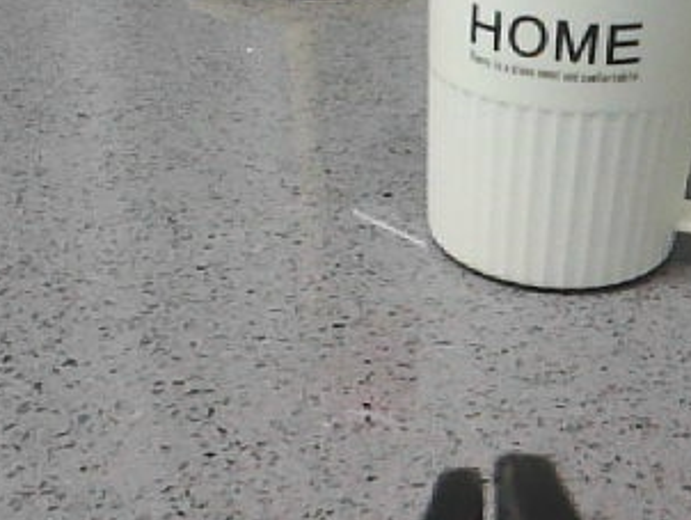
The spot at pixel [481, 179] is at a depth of 31 centimetres.
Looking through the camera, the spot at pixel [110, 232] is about 34 centimetres away.
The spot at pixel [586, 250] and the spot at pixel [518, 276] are 2 centimetres apart.
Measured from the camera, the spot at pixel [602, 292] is 32 centimetres away.
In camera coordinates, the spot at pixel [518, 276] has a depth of 32 centimetres.
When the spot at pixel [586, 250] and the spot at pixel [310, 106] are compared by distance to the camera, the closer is the spot at pixel [586, 250].
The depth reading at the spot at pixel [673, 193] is 31 centimetres.
